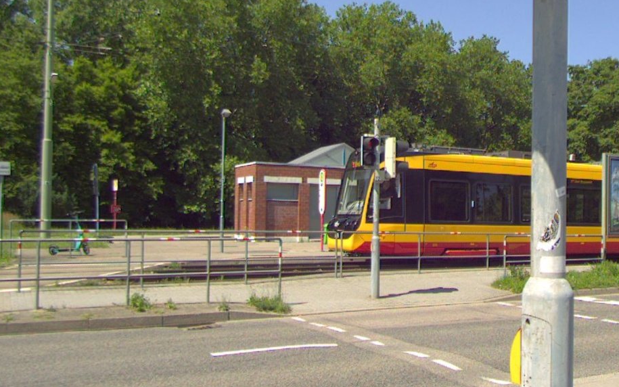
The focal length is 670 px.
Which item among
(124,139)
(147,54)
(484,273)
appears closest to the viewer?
(484,273)

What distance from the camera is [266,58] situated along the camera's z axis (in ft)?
193

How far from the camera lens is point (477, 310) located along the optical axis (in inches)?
421

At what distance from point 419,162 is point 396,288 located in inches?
284

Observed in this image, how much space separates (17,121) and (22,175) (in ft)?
12.1

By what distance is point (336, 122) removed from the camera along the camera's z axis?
63.0 metres

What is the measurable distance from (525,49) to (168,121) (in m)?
50.7

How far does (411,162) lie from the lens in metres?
19.7

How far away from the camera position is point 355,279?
1383 centimetres

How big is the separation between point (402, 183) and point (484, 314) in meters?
9.65

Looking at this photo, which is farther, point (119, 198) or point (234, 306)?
point (119, 198)

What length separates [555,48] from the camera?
6.61 ft

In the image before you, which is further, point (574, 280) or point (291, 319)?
point (574, 280)

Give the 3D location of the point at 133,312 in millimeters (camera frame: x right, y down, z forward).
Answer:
(-2547, 1686, 10228)

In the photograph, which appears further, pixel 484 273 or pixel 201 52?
pixel 201 52

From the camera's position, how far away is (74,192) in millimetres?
58022

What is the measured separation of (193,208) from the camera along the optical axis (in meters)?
59.3

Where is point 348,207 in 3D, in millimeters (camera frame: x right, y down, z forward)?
(1199, 400, 19961)

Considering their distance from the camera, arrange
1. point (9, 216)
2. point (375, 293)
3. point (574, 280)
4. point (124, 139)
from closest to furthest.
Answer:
point (375, 293), point (574, 280), point (9, 216), point (124, 139)

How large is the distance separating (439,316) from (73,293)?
6.16 metres

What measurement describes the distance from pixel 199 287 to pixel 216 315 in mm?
2026

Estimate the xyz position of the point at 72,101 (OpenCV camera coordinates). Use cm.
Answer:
(-1650, -618, 4993)

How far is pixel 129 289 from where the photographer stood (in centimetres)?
1213
